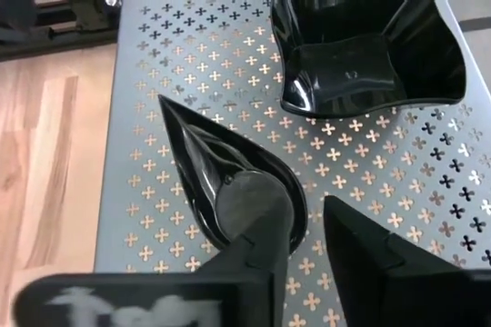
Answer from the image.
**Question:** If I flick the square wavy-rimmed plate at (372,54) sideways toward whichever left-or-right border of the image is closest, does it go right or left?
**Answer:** right

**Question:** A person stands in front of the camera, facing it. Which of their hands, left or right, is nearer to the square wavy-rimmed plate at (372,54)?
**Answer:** left

